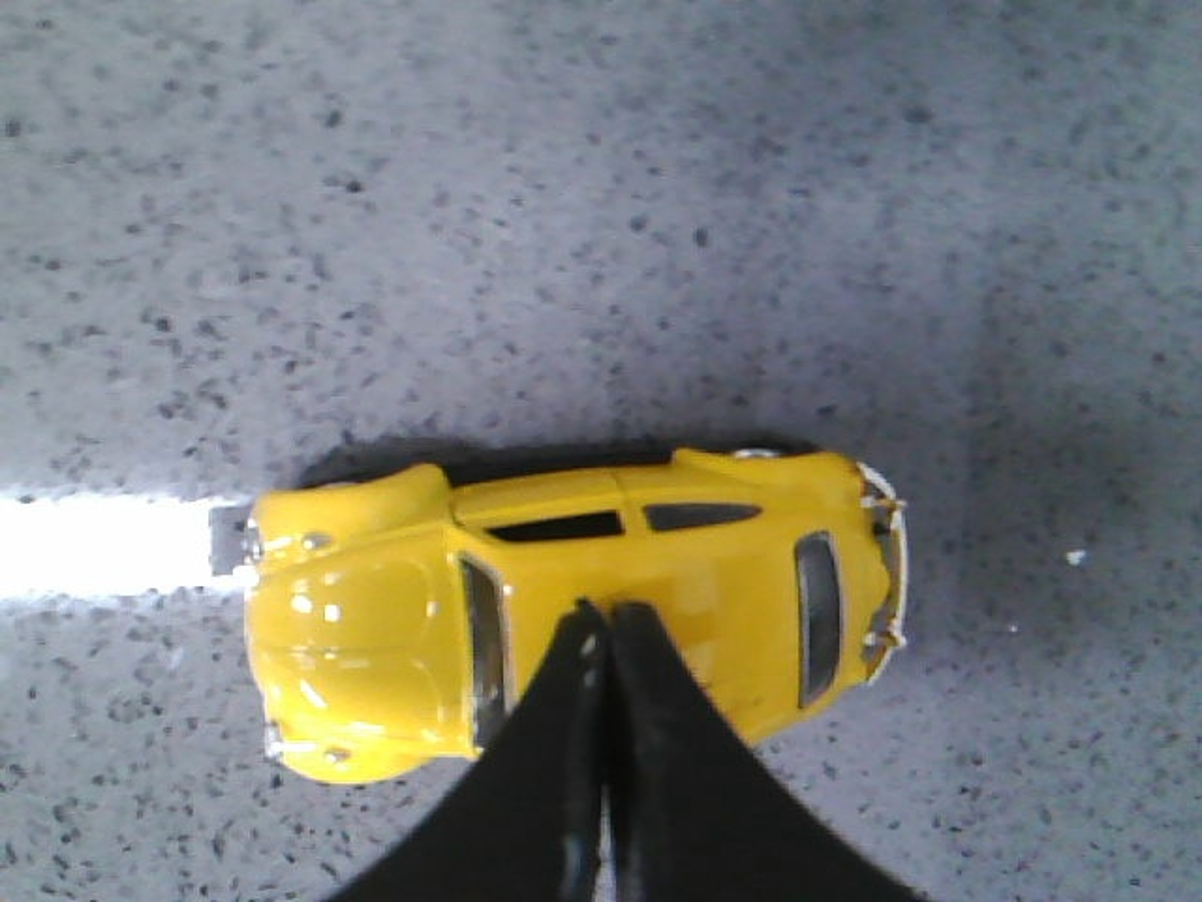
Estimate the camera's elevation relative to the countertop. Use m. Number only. 0.16
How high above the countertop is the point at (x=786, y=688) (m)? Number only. 0.03
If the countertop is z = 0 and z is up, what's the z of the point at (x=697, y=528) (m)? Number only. 0.03
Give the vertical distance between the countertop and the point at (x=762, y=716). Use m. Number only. 0.04
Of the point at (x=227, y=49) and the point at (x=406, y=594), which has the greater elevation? point at (x=406, y=594)
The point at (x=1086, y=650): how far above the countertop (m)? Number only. 0.00
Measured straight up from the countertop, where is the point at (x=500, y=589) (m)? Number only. 0.03
